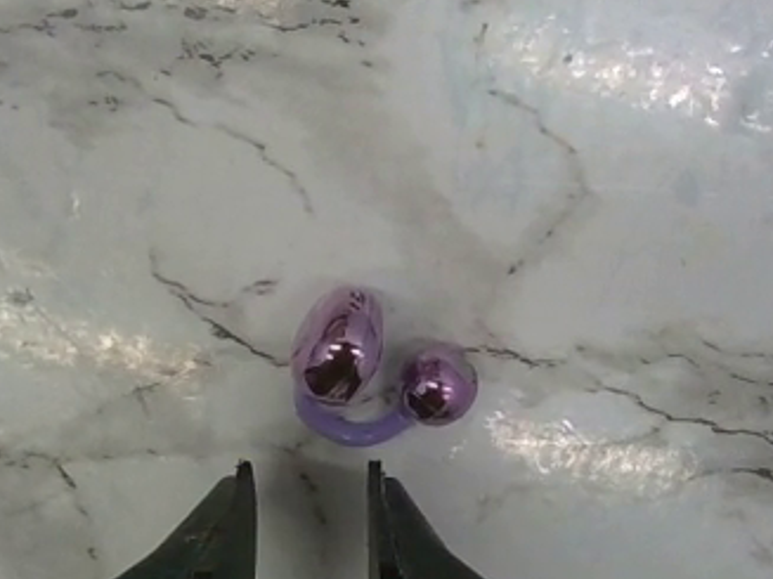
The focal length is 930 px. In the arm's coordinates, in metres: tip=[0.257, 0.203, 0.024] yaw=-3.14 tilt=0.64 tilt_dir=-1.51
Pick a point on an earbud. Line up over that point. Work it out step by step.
Earbud: at (336, 343)
Going straight down, the gripper lands at: (313, 479)
Gap right in the image ≈ 0.005 m
Gap up in the image ≈ 0.026 m
Image right, in the arm's axes = (cos(yaw), sin(yaw)) = (cos(-3.14), sin(-3.14)) = (-1.000, -0.002)
Image up, in the arm's axes = (-sin(yaw), cos(yaw)) = (0.002, -1.000)
Move = gap right × image right + gap up × image up = 0.005 × (-1.000, -0.002) + 0.026 × (0.002, -1.000) = (-0.005, -0.026) m
Goal = tip + move = (0.257, 0.203) + (-0.005, -0.026) = (0.252, 0.177) m
Length of the move = √((-0.005)² + (-0.026)²) = 0.026 m
Lined up already (within 0.02 m)? 0.026 ≥ 0.02, so no
